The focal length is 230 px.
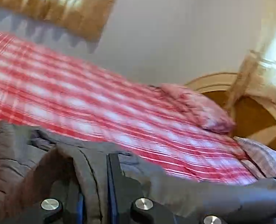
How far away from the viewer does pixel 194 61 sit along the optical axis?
98.12 inches

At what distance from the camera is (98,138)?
2.316ft

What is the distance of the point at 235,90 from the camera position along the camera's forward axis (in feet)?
5.856

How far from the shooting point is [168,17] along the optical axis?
8.595 ft

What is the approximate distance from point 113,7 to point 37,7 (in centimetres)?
84.9

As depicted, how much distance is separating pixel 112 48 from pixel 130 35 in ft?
0.902

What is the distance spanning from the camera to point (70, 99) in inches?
34.11

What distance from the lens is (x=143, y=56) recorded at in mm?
2746

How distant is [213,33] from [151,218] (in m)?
2.547

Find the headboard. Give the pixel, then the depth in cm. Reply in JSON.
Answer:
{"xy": [271, 116], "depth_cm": 149.0}

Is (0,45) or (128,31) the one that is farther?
(128,31)

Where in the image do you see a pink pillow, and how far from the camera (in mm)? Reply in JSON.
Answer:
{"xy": [198, 105], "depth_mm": 1612}

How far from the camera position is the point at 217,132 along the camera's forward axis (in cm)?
164.6

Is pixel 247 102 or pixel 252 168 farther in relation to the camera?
pixel 247 102

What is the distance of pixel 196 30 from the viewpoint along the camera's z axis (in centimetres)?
258.6

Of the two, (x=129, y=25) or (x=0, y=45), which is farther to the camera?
(x=129, y=25)

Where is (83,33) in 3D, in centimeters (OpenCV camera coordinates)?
(-58.2, -86.6, 231.2)

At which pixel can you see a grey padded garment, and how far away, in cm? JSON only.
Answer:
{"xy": [18, 153], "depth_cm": 37.0}

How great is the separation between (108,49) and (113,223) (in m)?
2.614

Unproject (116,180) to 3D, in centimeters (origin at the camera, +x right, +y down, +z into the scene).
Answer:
(-0.9, 3.0, 9.4)
